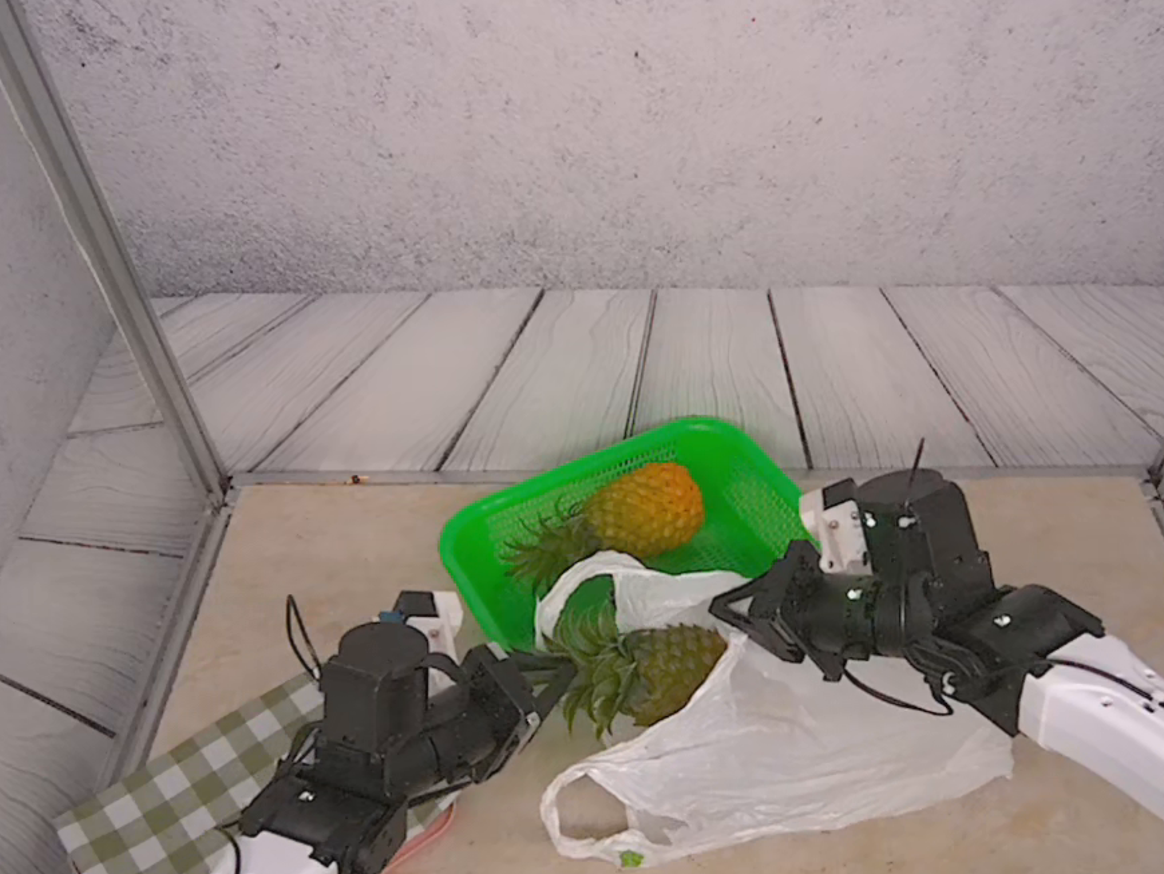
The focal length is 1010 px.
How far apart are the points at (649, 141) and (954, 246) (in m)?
0.337
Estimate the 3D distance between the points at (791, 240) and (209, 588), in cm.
75.1
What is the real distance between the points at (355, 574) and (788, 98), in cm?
67.9
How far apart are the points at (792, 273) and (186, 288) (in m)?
0.643
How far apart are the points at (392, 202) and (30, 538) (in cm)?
46.2
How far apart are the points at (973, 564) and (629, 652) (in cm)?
29.5
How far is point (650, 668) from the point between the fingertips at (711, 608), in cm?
7.4
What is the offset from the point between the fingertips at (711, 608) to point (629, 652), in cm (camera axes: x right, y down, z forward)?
-6.5, 3.7, 1.9
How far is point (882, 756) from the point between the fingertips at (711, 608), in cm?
18.4
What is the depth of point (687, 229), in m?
1.031
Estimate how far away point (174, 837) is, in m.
0.937
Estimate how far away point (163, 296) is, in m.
1.074
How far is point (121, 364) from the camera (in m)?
1.084
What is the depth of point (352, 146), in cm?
95.9
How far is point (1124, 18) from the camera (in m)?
0.876
